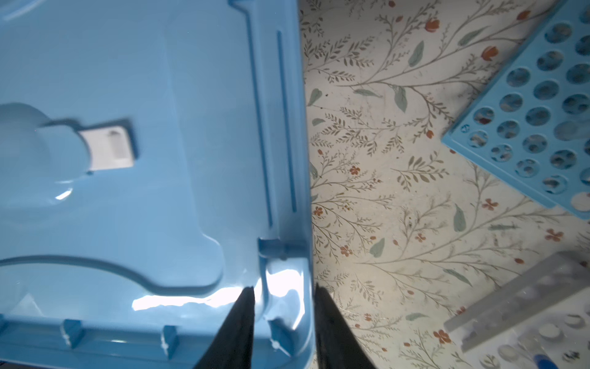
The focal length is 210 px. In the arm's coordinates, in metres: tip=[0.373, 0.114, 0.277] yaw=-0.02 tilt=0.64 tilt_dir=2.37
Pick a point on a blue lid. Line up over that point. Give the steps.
Blue lid: at (134, 250)
Spot straight below the gripper: (361, 206)
Offset right in the picture ≈ -0.096 m
Offset up in the picture ≈ 0.008 m (measured in the arm's xy plane; from this camera angle, the point appears below the landing spot)
Picture right, in the arm's axes = (cos(yaw), sin(yaw)) = (cos(-0.02), sin(-0.02)) = (1.000, -0.020)
Picture up, in the arm's axes = (-sin(yaw), cos(yaw)) = (0.020, 1.000)
Move = offset right · picture right + offset up · picture up = -0.096 · (1.000, -0.020) + 0.008 · (0.020, 1.000) = (-0.096, 0.010) m
Goal = tip + move = (0.373, 0.114) + (-0.096, 0.010) = (0.277, 0.124) m
Distance to move = √((-0.096)² + 0.010²) = 0.097 m
Already lined up (within 0.02 m)? 0.097 ≥ 0.02, so no
